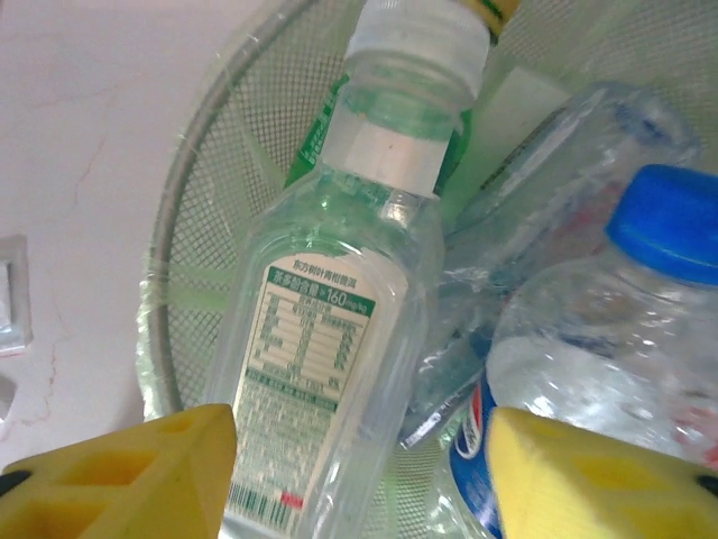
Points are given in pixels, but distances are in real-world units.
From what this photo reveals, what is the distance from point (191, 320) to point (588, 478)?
148 millimetres

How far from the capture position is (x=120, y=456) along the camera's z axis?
0.071m

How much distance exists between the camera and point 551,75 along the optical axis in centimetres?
20.7

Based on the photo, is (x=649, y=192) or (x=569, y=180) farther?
(x=569, y=180)

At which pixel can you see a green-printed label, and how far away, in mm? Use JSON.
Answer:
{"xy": [327, 326], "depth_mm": 115}

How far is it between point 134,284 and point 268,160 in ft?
1.193

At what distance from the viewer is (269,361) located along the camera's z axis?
11.7 cm

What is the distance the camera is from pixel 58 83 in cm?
55.0

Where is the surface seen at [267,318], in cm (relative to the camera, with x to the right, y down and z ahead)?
(-2.4, 1.3, 11.7)

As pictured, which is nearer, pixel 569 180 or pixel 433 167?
pixel 433 167

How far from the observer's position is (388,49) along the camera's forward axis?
0.120 meters

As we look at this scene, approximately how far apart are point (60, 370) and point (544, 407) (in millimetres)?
552

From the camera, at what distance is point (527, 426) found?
0.080 metres

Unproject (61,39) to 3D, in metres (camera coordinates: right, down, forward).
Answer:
(-0.378, -0.294, 0.558)

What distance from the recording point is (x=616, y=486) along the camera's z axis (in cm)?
7.1

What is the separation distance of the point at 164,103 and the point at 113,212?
140 mm

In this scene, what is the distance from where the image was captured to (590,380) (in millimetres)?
112

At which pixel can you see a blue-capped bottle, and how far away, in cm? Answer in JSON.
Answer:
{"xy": [628, 337], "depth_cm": 11.0}

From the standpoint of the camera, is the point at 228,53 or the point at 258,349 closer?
the point at 258,349
